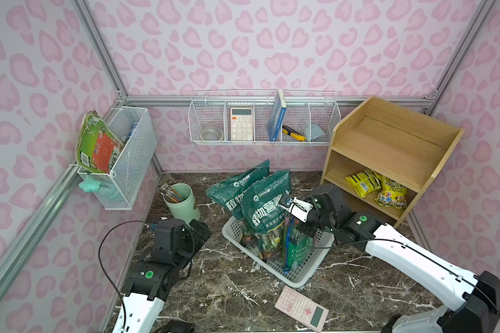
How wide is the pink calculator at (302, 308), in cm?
8.0
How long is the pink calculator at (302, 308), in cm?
16.4
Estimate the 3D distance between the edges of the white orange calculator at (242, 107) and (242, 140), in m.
0.130
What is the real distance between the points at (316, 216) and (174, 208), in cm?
58.0
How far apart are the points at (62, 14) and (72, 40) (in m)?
0.064
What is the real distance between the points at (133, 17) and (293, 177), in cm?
84.6
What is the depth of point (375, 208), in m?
0.887
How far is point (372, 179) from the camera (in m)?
0.906
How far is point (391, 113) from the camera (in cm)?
90.0
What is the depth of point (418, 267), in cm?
45.8
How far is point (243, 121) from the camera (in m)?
0.956
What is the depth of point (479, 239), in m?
0.808
